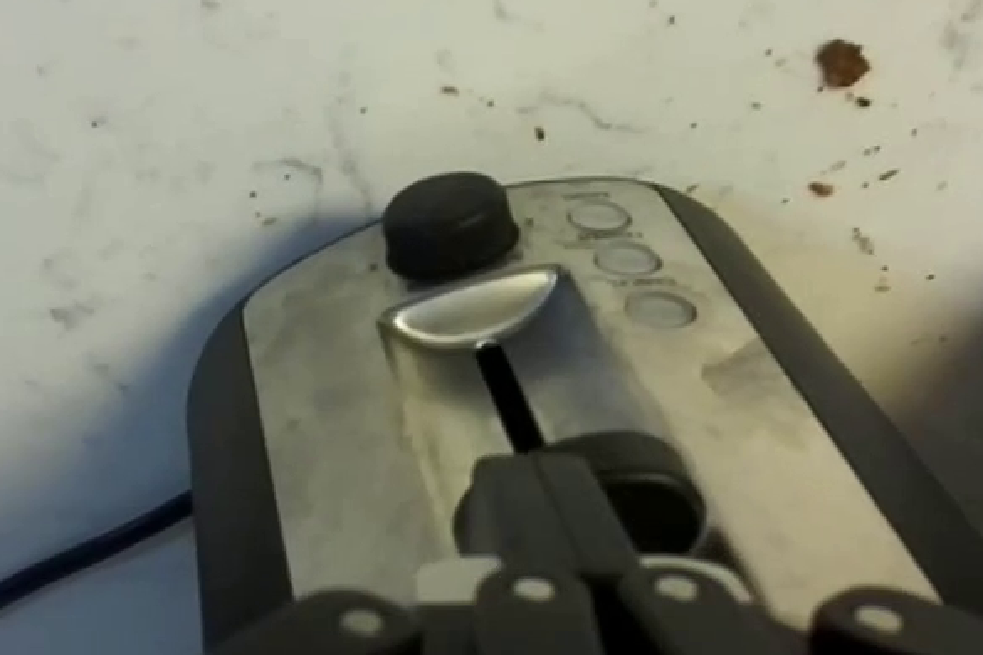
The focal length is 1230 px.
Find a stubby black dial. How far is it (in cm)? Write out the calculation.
Position in the image: (449, 224)
Endpoints: (385, 241), (511, 213)
Span in the image = sqrt((511 - 385)^2 + (241 - 213)^2) = 129 px
Physical span ≈ 2.7 cm
Depth = focal length * physical span / span in the image = 1230 * 2.7 / 129 = 25.7 cm
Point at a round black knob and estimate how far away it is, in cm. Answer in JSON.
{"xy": [669, 491], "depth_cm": 18.6}
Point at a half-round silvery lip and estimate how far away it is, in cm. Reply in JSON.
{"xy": [476, 308], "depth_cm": 25.8}
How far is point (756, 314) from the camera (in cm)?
24.3
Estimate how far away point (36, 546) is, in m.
0.35
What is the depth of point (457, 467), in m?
0.22
